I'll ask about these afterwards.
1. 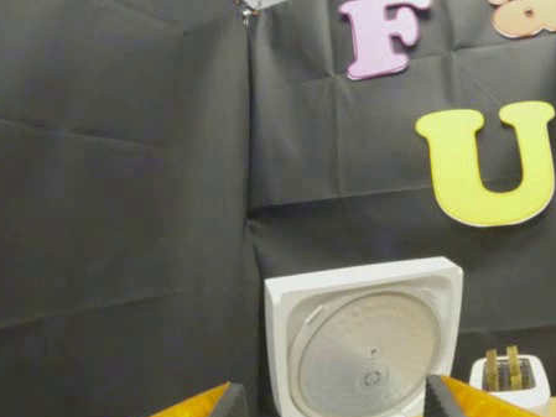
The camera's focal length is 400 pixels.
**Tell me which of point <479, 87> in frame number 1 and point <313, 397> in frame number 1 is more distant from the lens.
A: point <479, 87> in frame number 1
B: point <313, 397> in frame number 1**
A: point <479, 87> in frame number 1

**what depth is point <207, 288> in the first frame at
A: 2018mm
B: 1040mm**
B: 1040mm

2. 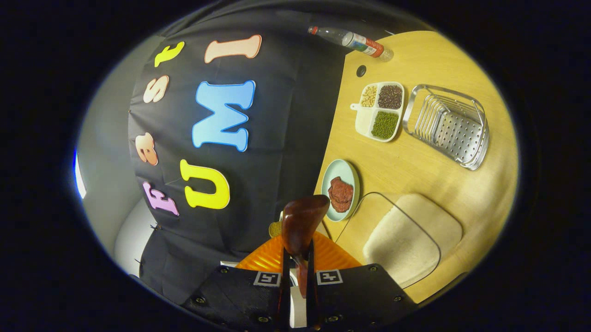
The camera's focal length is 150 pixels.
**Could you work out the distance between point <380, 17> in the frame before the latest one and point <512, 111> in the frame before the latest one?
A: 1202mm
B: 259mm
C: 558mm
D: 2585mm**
C: 558mm

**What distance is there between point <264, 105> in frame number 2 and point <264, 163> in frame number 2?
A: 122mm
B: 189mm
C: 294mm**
C: 294mm

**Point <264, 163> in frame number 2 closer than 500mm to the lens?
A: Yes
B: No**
B: No

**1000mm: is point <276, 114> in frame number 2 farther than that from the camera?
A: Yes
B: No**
B: No

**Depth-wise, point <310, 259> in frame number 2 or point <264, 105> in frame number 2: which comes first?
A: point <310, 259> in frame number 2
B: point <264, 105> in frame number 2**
A: point <310, 259> in frame number 2

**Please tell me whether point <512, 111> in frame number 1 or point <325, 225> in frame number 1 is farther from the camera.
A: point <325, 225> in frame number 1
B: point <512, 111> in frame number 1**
A: point <325, 225> in frame number 1

